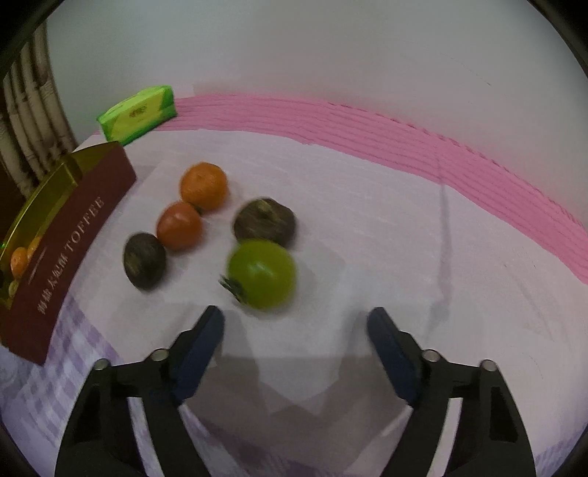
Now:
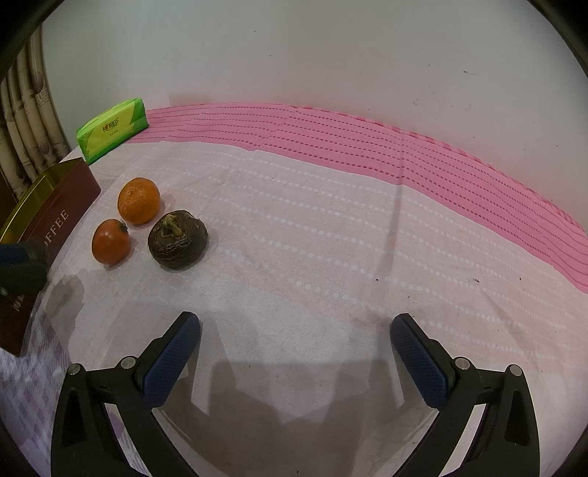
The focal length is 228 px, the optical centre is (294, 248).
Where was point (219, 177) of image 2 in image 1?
[283, 167]
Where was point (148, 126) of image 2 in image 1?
[176, 114]
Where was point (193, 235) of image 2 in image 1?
[288, 221]
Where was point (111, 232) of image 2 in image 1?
[185, 215]
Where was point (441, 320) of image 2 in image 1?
[484, 294]
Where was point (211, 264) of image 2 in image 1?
[301, 249]
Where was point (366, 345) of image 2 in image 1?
[440, 313]
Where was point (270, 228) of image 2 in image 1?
[348, 217]
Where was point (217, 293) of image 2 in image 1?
[315, 276]
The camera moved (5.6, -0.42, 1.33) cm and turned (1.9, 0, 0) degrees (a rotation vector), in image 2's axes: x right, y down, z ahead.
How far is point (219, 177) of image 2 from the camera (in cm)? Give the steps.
In image 1: (283, 167)
Lens distortion: too large to triangulate
Depth ≈ 18.6 cm
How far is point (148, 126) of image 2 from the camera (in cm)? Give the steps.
In image 1: (176, 114)
Lens distortion: too large to triangulate
Depth ≈ 29.7 cm
